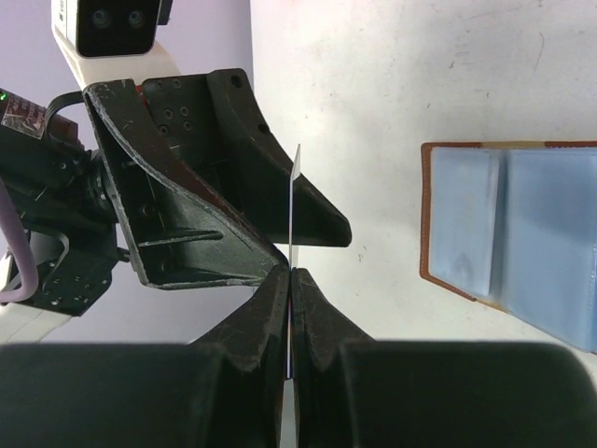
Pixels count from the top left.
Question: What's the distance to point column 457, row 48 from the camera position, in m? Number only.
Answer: 0.262

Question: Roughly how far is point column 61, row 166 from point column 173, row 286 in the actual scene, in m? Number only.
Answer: 0.115

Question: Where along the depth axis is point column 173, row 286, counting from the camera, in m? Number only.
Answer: 0.195

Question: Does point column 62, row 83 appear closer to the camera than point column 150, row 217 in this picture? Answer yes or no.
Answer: No.

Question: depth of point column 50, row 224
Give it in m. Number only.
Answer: 0.268

